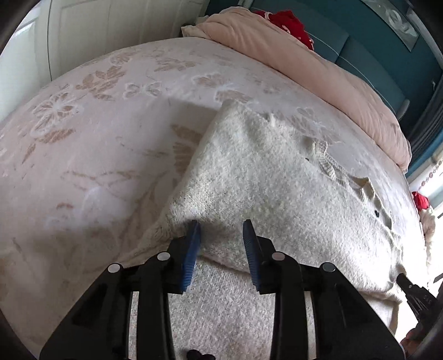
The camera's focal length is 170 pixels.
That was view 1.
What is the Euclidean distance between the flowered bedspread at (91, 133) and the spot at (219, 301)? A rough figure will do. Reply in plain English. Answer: Straight-line distance, the flowered bedspread at (91, 133) to the spot at (219, 301): 20 cm.
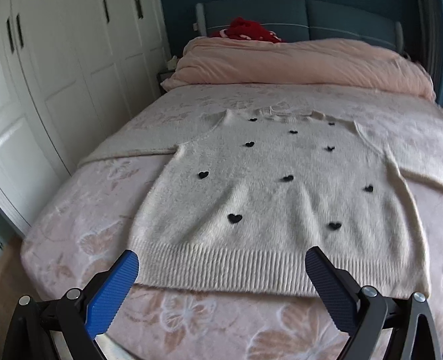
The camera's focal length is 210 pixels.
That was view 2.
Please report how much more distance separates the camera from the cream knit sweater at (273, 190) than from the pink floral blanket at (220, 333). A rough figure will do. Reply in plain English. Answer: The range offset of the cream knit sweater at (273, 190) beyond the pink floral blanket at (220, 333) is 16 cm.
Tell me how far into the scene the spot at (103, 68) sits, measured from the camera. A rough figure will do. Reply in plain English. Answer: From the viewpoint of this photo, the spot at (103, 68) is 110 cm away.
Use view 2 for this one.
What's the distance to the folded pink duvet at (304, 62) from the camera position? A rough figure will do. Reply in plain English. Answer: The folded pink duvet at (304, 62) is at a depth of 83 cm.
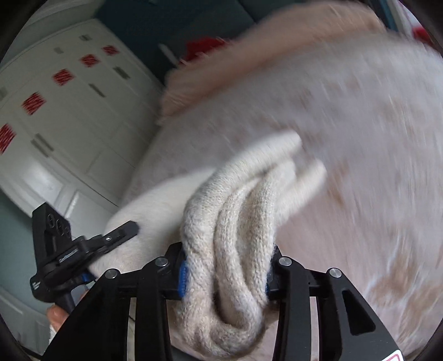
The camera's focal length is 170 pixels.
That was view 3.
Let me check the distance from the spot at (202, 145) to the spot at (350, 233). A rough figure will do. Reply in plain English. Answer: Measured point to point, the spot at (202, 145) and the spot at (350, 233) are 47 cm apart.
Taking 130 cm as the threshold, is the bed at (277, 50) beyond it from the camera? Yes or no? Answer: No.
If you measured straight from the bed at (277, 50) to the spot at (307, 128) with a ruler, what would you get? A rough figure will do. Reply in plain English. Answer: Straight-line distance, the bed at (277, 50) to the spot at (307, 128): 69 cm.
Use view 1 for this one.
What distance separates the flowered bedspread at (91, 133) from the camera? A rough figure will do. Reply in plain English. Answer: The estimated depth of the flowered bedspread at (91, 133) from the camera is 14 cm.
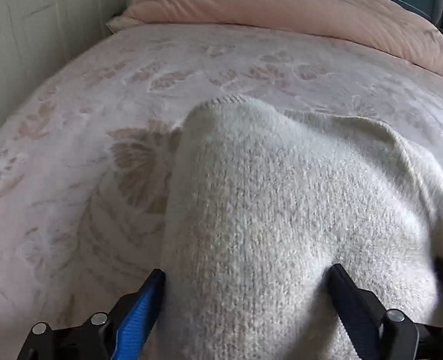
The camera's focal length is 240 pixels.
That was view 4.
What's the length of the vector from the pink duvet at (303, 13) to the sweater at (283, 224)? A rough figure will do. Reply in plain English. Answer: The estimated distance from the sweater at (283, 224) to the pink duvet at (303, 13) is 81 cm.
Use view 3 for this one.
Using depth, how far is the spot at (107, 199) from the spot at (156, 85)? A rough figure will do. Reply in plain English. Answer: The 3D distance between the spot at (107, 199) and the spot at (156, 85) comes to 152 cm.
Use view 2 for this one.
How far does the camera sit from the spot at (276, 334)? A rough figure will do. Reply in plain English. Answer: The spot at (276, 334) lies at roughly 17 cm from the camera.
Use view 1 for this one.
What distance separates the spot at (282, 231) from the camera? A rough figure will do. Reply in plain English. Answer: The estimated depth of the spot at (282, 231) from the camera is 13 cm.
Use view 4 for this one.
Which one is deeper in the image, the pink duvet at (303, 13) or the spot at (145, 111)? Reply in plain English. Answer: Ranking the spot at (145, 111) and the pink duvet at (303, 13) by depth, the farther comes out as the pink duvet at (303, 13).
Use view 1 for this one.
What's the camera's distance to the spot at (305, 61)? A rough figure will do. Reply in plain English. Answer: Seen from the camera, the spot at (305, 61) lies at a depth of 53 cm.
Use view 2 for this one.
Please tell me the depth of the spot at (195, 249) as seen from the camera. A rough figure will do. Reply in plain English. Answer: Along the camera's viewing axis, the spot at (195, 249) is 27 cm out.
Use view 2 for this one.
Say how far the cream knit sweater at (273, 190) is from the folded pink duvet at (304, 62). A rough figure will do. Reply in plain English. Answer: The distance of the cream knit sweater at (273, 190) from the folded pink duvet at (304, 62) is about 83 cm.
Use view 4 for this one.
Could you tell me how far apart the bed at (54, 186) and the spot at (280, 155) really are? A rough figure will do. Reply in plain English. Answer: The vector from the bed at (54, 186) to the spot at (280, 155) has a length of 23 cm.
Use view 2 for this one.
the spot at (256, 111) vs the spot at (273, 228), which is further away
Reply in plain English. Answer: Between the spot at (256, 111) and the spot at (273, 228), the object deeper in the scene is the spot at (256, 111).
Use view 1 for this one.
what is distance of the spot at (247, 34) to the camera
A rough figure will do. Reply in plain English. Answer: Along the camera's viewing axis, the spot at (247, 34) is 52 cm out.
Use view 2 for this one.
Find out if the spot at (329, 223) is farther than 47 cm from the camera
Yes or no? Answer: No.
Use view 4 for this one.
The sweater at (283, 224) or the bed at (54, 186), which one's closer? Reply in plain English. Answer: Between the bed at (54, 186) and the sweater at (283, 224), the one that comes first in depth is the sweater.
